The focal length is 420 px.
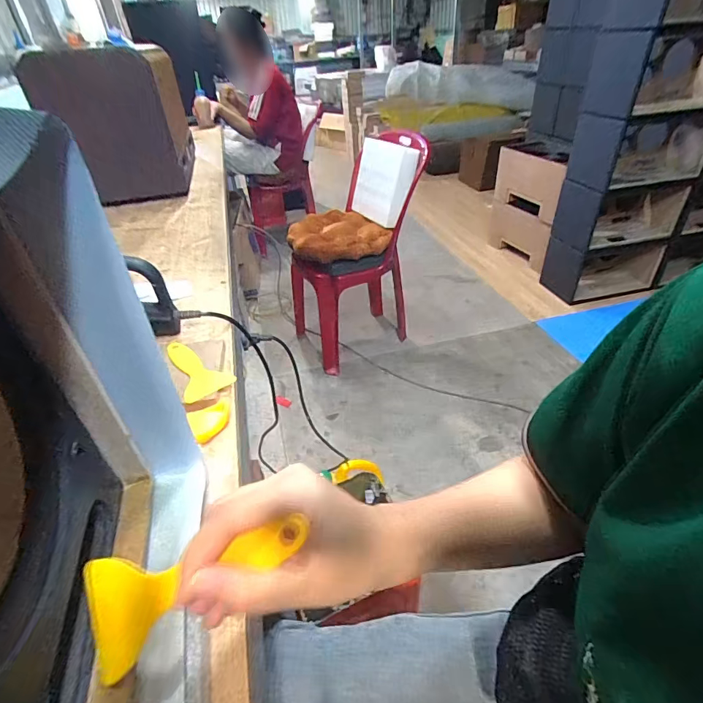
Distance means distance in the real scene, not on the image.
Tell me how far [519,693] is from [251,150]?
244.9 centimetres

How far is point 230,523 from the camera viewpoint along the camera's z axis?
20.2 cm

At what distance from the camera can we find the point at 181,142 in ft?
4.265

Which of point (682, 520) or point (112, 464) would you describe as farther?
point (112, 464)

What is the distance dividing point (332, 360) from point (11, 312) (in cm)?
157.1

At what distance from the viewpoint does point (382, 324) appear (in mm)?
2064

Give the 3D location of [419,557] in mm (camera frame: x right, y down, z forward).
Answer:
(41, 122, 246)

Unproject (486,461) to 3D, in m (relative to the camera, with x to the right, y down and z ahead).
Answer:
(0.444, 0.362, 1.368)

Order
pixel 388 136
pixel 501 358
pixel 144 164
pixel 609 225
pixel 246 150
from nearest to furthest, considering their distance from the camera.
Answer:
pixel 144 164, pixel 388 136, pixel 501 358, pixel 609 225, pixel 246 150

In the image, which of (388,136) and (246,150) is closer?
(388,136)

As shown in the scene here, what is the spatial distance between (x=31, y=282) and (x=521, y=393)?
1636 millimetres

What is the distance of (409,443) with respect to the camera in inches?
57.44

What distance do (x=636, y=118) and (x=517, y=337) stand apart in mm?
1013

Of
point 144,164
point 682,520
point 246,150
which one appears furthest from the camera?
point 246,150

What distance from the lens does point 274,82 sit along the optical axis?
1860 mm

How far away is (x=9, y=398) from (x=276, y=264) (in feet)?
7.883

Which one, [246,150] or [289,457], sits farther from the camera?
[246,150]

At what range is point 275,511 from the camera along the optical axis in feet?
0.679

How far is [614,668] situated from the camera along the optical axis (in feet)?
0.697

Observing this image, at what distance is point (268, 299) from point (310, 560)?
217.3 centimetres

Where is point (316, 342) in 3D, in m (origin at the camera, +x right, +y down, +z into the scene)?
(-0.166, -0.043, 1.949)

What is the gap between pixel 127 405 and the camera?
0.934ft

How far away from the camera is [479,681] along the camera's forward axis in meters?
0.385
